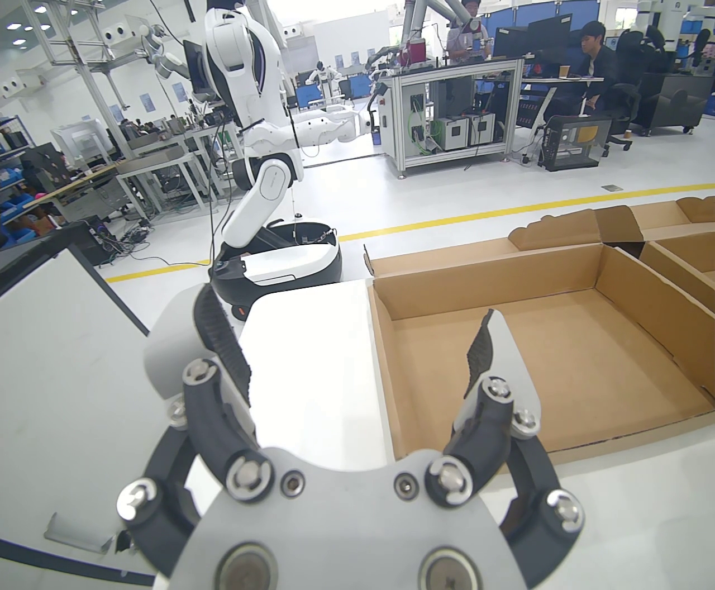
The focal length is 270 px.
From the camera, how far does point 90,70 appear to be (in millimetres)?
3120

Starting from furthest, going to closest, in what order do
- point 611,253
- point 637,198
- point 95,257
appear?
point 95,257, point 637,198, point 611,253

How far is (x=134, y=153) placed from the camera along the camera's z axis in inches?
122.21

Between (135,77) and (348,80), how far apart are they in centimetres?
350.6

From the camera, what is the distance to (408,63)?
96.28 inches

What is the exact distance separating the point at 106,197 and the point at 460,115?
4040mm

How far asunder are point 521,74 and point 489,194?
48.78 inches

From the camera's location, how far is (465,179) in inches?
100.67

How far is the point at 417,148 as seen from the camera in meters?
2.78

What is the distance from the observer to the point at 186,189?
3.47 m

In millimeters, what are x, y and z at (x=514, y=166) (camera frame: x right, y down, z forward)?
(1667, -1331, 2610)

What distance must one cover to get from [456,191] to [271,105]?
1.91 m

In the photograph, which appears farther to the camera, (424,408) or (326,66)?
(326,66)

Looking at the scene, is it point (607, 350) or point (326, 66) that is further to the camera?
point (326, 66)

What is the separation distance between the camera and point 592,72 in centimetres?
221.8

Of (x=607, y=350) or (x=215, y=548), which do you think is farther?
(x=607, y=350)

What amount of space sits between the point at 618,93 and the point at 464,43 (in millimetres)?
1549

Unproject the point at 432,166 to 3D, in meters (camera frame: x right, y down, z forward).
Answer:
(0.940, -1.479, 2.965)

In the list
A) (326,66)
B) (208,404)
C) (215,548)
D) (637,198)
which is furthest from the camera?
(326,66)

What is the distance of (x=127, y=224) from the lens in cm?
330.0

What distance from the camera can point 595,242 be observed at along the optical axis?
0.34m

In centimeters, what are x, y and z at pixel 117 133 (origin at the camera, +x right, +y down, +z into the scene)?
(-281.2, -199.5, 301.8)

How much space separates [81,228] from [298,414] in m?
3.27
